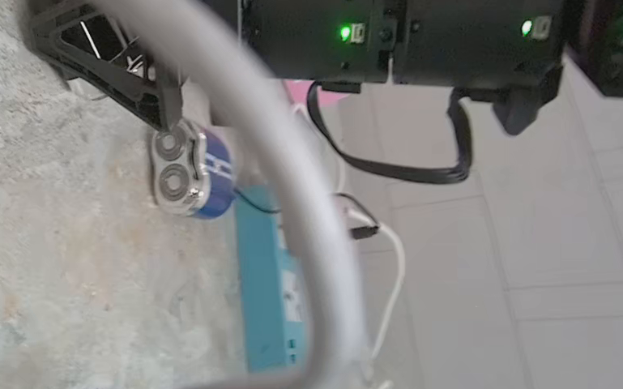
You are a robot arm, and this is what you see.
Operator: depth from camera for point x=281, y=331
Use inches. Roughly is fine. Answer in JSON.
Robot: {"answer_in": 16}
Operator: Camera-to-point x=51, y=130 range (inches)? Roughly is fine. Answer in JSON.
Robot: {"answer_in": 9}
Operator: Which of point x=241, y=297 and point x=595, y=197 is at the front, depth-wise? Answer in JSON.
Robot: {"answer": "point x=241, y=297"}
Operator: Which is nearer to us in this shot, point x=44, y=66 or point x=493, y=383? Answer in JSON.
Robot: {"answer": "point x=44, y=66"}
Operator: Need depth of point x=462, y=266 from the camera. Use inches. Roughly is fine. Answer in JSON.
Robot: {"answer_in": 35}
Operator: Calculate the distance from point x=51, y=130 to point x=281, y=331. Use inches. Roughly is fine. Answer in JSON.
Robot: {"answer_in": 9}
